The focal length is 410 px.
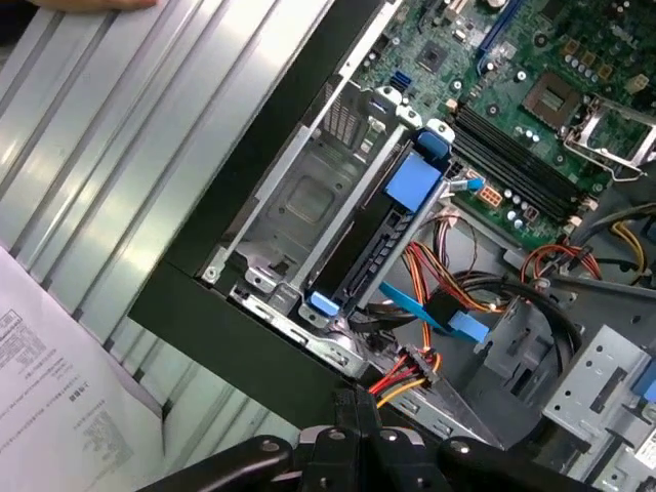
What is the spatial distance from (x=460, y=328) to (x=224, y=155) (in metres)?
0.27

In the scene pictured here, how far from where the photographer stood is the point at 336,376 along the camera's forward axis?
0.684 ft

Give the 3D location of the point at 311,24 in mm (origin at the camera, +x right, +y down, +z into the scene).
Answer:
(-15, -207, 367)

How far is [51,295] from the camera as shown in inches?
14.78

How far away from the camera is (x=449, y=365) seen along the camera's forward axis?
1.251 feet

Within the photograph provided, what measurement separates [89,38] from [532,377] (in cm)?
50.8

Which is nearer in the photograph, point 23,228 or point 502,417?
point 502,417

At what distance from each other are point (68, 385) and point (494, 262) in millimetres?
414

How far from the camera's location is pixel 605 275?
37.6 cm

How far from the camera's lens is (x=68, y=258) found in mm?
375

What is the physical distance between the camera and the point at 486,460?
0.10 metres

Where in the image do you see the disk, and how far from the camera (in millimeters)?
(374, 241), 224 millimeters

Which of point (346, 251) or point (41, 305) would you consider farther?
point (41, 305)

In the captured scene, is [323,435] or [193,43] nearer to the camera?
[323,435]

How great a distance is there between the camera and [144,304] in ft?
0.67

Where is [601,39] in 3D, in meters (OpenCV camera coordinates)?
(0.240, -0.186, 0.351)

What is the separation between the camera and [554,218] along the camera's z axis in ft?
1.17

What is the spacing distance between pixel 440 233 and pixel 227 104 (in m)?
0.22
